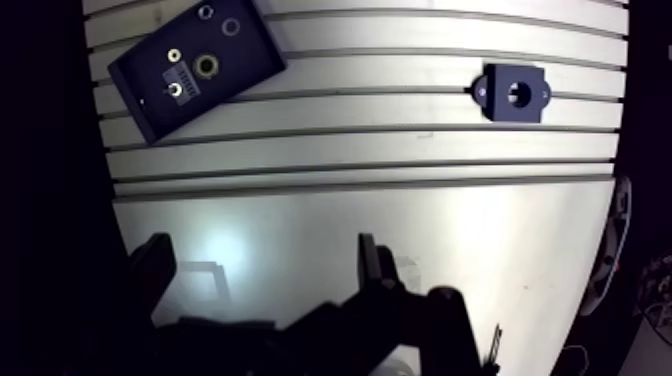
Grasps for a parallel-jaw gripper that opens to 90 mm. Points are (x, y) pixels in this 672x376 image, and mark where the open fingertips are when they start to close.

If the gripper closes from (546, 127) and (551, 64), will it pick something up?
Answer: No

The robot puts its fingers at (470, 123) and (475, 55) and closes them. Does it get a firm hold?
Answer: No

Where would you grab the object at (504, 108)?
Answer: [[511, 125], [515, 59]]

